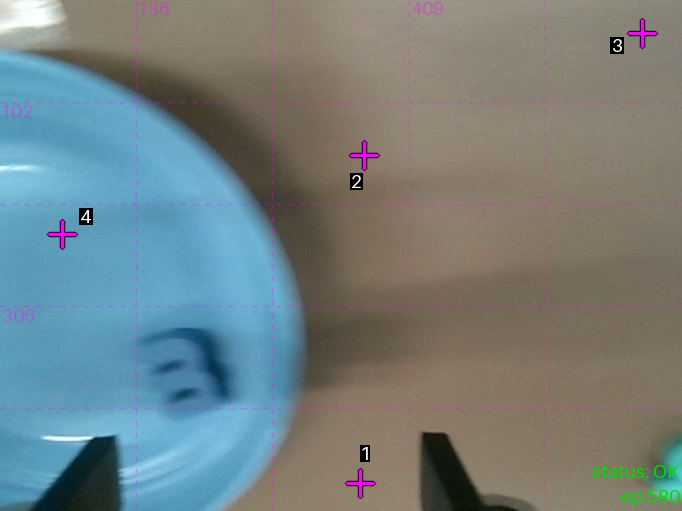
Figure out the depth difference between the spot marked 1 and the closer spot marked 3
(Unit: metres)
0.061 m
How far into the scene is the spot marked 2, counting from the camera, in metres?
0.193 m
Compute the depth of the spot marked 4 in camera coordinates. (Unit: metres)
0.193 m
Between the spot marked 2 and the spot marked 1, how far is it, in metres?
0.144 m
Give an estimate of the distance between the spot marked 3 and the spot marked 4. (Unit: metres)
0.209 m
